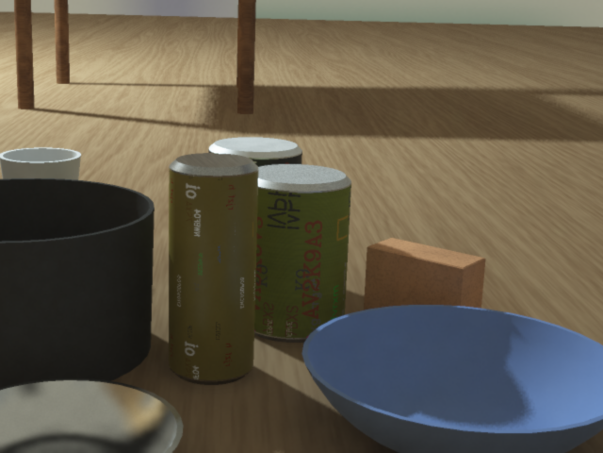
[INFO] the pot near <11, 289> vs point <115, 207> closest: The pot near <11, 289>.
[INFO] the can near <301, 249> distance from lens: 64 cm.
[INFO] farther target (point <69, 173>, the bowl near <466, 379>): Point <69, 173>.
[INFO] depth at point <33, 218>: 69 cm.
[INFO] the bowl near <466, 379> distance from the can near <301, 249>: 14 cm.
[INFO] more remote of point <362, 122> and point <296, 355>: Point <362, 122>.
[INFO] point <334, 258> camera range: 65 cm.
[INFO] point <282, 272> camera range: 64 cm.
